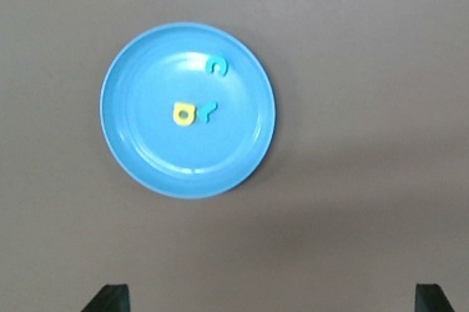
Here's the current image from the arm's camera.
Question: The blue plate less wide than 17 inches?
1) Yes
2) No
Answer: 1) Yes

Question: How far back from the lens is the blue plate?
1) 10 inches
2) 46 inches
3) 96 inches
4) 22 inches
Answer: 4) 22 inches

